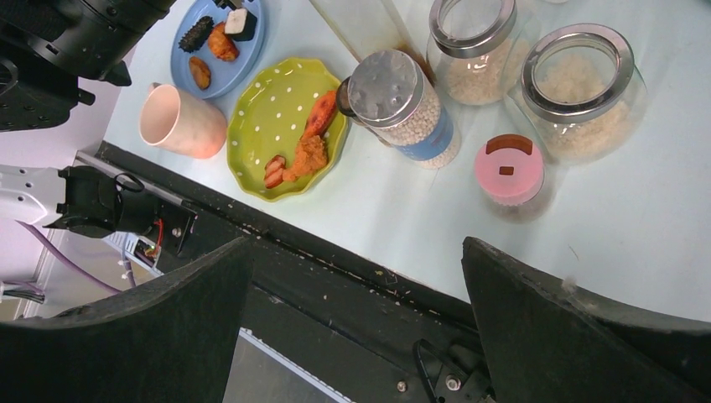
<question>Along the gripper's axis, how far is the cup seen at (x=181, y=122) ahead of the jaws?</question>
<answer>~0.301 meters</answer>
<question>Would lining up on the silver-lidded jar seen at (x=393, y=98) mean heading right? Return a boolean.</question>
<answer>true</answer>
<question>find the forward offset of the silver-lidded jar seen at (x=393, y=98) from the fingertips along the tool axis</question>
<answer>~0.141 meters</answer>
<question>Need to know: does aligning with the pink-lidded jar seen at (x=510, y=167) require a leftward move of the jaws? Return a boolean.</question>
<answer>false</answer>
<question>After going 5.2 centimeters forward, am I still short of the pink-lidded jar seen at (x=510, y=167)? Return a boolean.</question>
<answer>true</answer>
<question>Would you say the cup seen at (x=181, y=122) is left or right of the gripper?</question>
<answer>left</answer>
